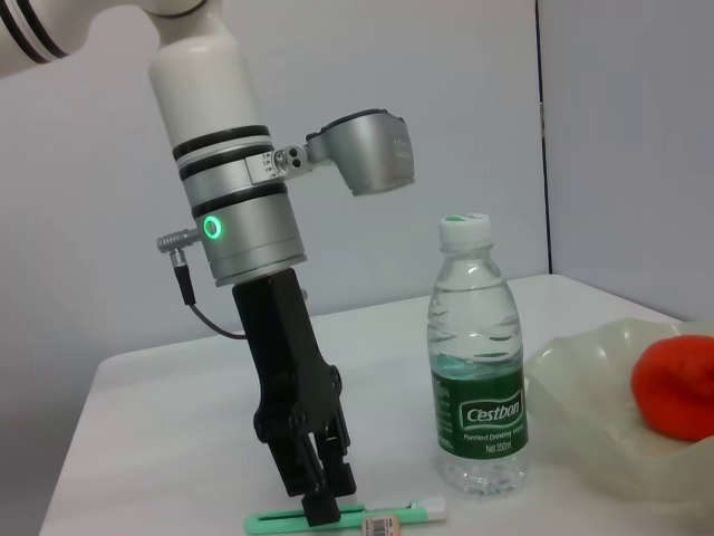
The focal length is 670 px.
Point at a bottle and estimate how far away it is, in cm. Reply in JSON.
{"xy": [474, 324], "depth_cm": 41.5}
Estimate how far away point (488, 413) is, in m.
0.419
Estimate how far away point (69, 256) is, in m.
0.801
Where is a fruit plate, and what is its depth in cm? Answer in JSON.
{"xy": [578, 399], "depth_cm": 51.2}
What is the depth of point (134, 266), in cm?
82.2
